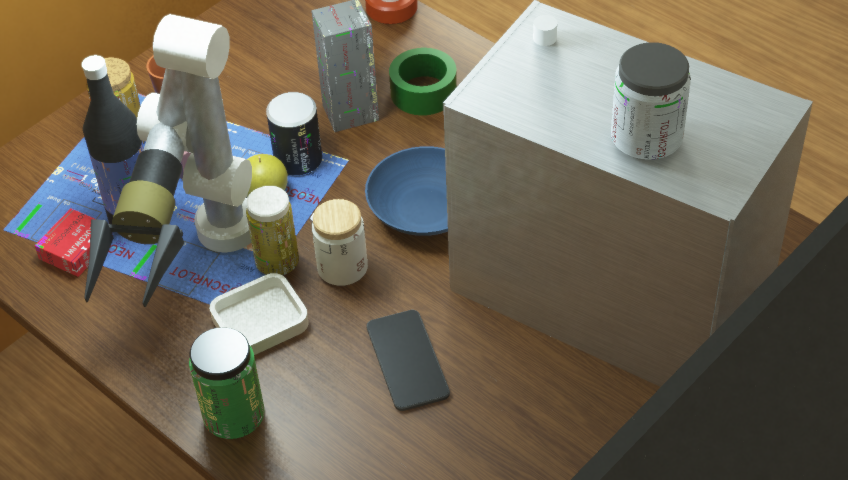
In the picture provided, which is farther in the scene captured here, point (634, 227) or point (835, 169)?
point (835, 169)

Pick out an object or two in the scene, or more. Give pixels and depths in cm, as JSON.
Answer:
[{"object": "jar", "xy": [339, 242], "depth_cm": 204.4}, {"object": "phone", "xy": [407, 360], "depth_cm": 201.3}]

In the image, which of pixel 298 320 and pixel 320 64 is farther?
pixel 320 64

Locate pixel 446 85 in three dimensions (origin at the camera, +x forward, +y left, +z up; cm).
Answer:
(231.5, -3.5, 23.9)

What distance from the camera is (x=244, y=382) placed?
6.141ft

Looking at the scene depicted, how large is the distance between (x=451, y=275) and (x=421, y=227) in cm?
12.9

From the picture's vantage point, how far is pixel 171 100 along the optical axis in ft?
6.513

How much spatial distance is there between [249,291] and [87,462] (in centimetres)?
77.1

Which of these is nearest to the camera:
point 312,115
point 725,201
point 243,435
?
point 725,201

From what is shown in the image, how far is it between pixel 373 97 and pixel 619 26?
1284mm

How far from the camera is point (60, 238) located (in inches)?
84.72

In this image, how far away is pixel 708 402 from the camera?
1478 mm

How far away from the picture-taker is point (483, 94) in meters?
1.849

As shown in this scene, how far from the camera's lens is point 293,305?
209.0 centimetres

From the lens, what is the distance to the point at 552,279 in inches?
76.90

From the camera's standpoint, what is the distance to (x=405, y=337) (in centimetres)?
203.9

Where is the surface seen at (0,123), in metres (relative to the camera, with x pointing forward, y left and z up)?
(2.570, 0.727, 0.200)

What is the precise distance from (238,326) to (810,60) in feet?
5.805
